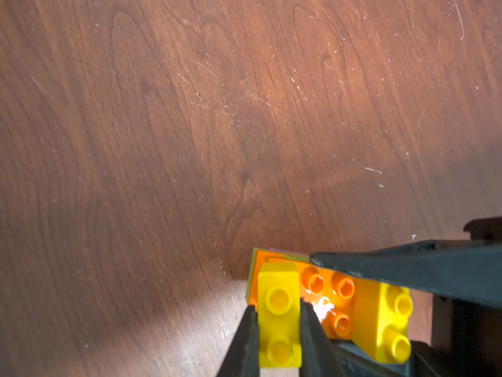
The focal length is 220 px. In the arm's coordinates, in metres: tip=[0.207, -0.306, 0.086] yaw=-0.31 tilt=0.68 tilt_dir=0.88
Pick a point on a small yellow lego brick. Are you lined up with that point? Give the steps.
Small yellow lego brick: pixel (279, 278)
Where the gripper would land, going straight down: (280, 310)
Gap right in the image ≈ -0.006 m
Gap up in the image ≈ 0.017 m
Image right, in the arm's axes = (cos(yaw), sin(yaw)) = (cos(-0.31), sin(-0.31)) = (0.952, -0.305)
Image up, in the arm's axes = (-sin(yaw), cos(yaw)) = (0.305, 0.952)
Move = gap right × image right + gap up × image up = -0.006 × (0.952, -0.305) + 0.017 × (0.305, 0.952) = (-0.001, 0.018) m
Goal = tip + move = (0.207, -0.306) + (-0.001, 0.018) = (0.206, -0.288) m
Length of the move = √((-0.001)² + 0.018²) = 0.018 m
Lined up (within 0.02 m)? 0.018 < 0.02, so yes
